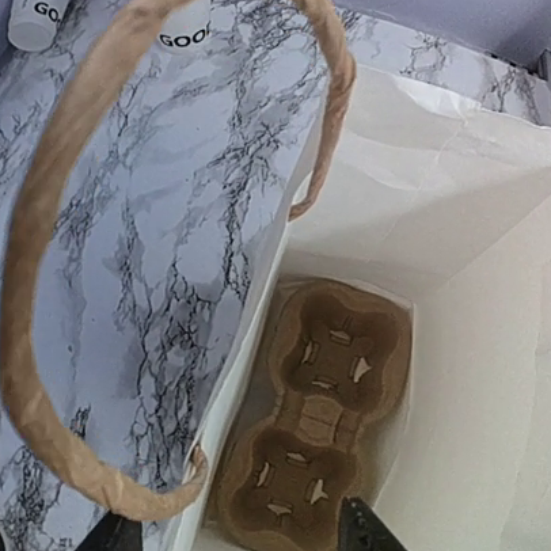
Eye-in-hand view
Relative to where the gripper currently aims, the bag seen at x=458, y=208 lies 4.4 inches to the right and 1.3 inches up.
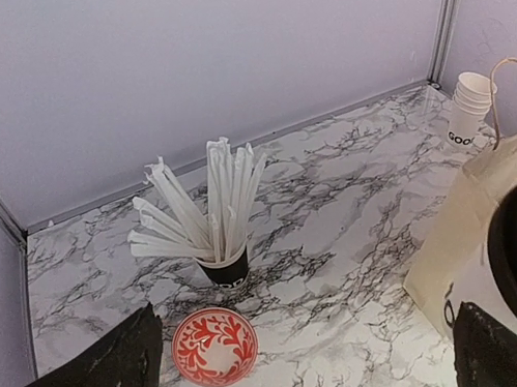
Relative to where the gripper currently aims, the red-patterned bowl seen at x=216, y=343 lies 5.0 inches to the left and 13.5 inches down.
